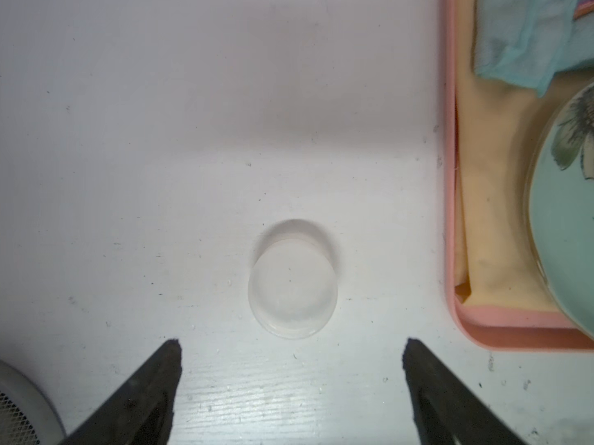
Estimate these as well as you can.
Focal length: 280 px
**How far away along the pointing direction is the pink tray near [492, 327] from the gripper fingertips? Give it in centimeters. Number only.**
8.6

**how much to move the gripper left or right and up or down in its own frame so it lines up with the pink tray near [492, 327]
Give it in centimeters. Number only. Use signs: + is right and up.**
(15.4, -9.0)

